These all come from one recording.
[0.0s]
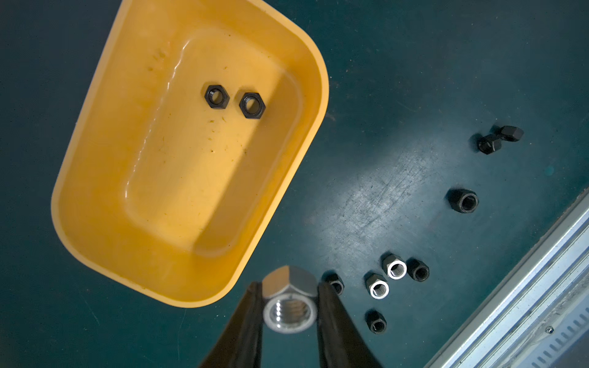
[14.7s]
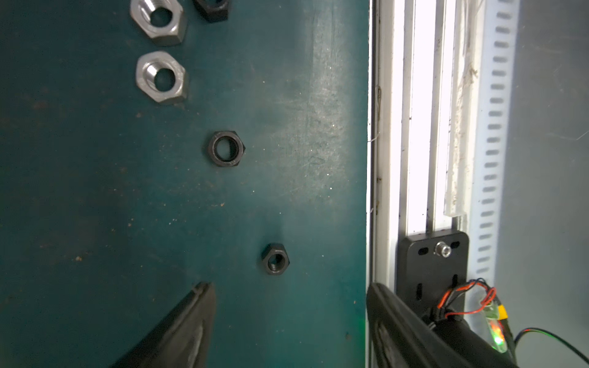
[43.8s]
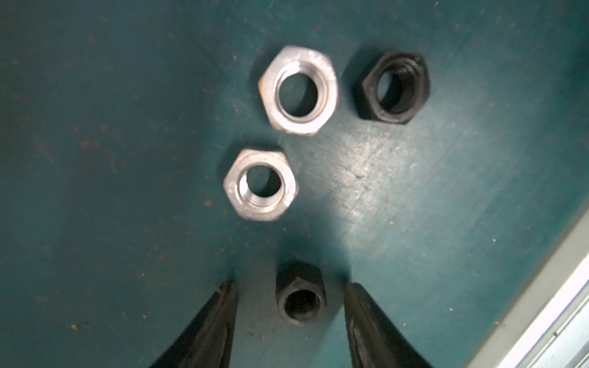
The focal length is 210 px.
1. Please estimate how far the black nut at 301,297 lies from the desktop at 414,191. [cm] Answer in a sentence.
From the black nut at 301,297 to the desktop at 414,191 it is 6.4 centimetres.
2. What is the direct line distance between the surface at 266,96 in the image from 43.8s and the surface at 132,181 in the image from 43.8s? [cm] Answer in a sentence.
The vector from the surface at 266,96 in the image from 43.8s to the surface at 132,181 in the image from 43.8s has a length of 5.9 centimetres.
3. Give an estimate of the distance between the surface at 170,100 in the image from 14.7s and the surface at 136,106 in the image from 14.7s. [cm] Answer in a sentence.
Measured point to point, the surface at 170,100 in the image from 14.7s and the surface at 136,106 in the image from 14.7s are 2.0 centimetres apart.
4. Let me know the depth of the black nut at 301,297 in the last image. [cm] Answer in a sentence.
Seen from the camera, the black nut at 301,297 in the last image lies at a depth of 9.0 centimetres.
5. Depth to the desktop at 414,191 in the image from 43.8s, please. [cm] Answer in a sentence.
Relative to the camera, the desktop at 414,191 in the image from 43.8s sits at a depth of 8.5 centimetres.
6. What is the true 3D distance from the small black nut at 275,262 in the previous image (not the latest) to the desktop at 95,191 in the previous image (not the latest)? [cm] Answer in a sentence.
Going straight from the small black nut at 275,262 in the previous image (not the latest) to the desktop at 95,191 in the previous image (not the latest) covers 11.8 centimetres.
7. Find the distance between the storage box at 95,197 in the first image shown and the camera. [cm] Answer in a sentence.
The distance from the camera to the storage box at 95,197 in the first image shown is 20.0 centimetres.
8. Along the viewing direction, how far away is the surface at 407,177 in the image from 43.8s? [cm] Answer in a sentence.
Looking through the camera, the surface at 407,177 in the image from 43.8s is about 8.3 centimetres away.
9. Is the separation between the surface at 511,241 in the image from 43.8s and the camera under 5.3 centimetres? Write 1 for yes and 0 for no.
0
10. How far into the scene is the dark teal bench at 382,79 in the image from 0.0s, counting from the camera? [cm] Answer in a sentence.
The dark teal bench at 382,79 in the image from 0.0s lies at roughly 22.1 centimetres from the camera.
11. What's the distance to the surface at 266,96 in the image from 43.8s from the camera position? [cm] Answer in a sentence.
The image puts the surface at 266,96 in the image from 43.8s at a depth of 6.5 centimetres.
